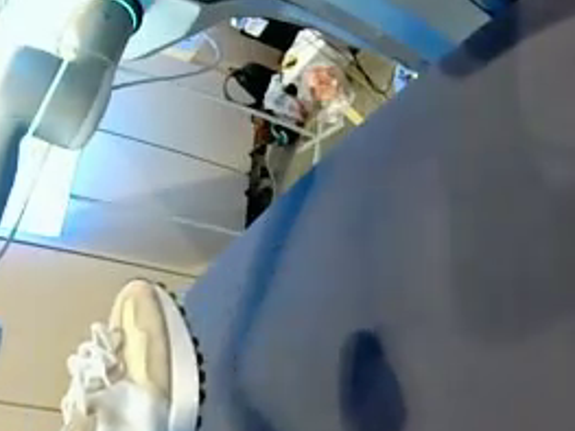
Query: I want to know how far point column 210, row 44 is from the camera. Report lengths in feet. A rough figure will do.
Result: 10 ft.
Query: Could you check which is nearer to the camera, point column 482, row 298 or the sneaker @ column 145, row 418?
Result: The sneaker @ column 145, row 418.
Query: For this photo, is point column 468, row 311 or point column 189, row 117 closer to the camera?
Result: Point column 468, row 311.
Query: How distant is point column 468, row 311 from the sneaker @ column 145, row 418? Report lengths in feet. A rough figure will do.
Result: 1 ft.
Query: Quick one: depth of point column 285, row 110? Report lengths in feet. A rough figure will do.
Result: 9 ft.
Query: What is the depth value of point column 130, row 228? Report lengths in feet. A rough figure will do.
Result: 8 ft.
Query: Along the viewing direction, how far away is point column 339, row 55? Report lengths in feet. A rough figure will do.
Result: 8 ft.
